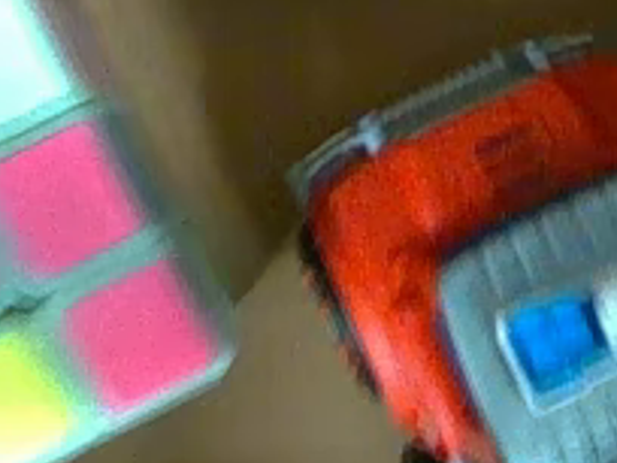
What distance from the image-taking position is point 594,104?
0.132 m

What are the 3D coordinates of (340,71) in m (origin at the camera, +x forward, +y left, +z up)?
(0.179, -0.006, 0.029)

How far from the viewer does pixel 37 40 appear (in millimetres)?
121

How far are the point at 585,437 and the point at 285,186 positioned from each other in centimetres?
8.2

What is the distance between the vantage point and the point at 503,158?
13.2 centimetres

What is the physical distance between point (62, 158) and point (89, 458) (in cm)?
8.0

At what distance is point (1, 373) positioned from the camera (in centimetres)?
12.2

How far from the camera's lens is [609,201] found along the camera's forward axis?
12.5 centimetres

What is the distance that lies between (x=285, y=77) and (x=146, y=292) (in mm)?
68

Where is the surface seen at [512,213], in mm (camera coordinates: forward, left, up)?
(129, -27, 2)

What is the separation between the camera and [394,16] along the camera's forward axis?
179 mm

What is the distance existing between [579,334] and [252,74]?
0.083m

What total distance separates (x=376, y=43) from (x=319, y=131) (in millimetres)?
19

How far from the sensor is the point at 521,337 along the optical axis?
0.401 feet

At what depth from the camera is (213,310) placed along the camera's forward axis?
12.8 cm

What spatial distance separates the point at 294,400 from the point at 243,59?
63 mm

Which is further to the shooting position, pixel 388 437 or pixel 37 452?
pixel 388 437

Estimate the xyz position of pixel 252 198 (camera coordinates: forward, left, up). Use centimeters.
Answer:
(18.1, 1.0, 0.6)

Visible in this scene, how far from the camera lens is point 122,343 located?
0.123m
